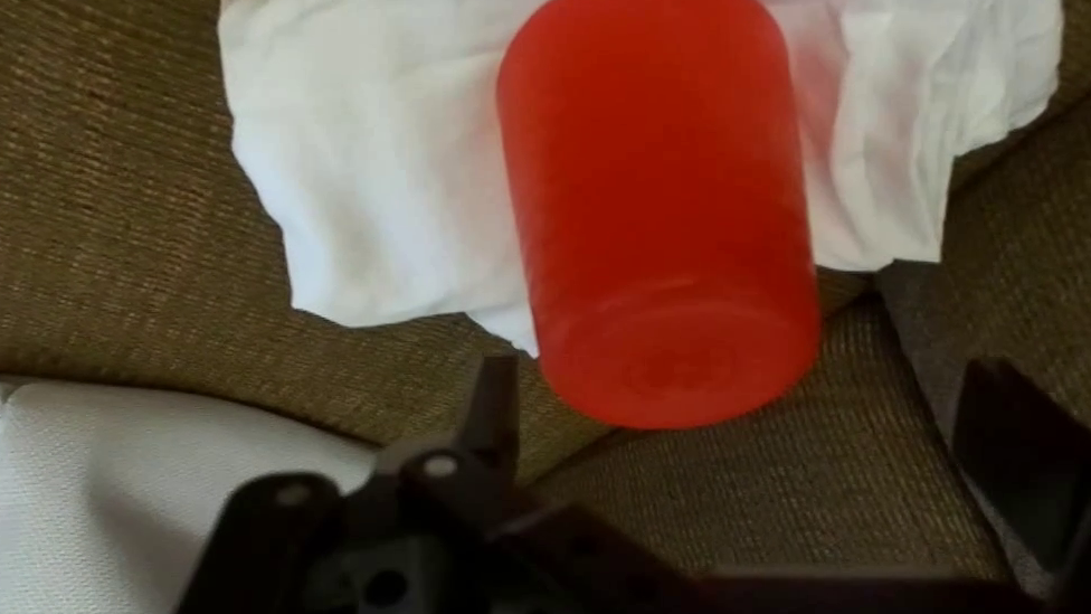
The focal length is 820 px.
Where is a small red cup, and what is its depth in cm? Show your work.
Pixel: (645, 79)
Edge pixels: (516, 218), (803, 177)
Apparent span = sqrt((803 - 516)^2 + (218 - 177)^2) = 290 px
True span ≈ 5.8 cm
Depth = focal length * true span / apparent span = 820 * 5.8 / 290 = 16.4 cm
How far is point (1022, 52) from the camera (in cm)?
20.2
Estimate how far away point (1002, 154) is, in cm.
27.6
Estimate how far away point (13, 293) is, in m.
0.28
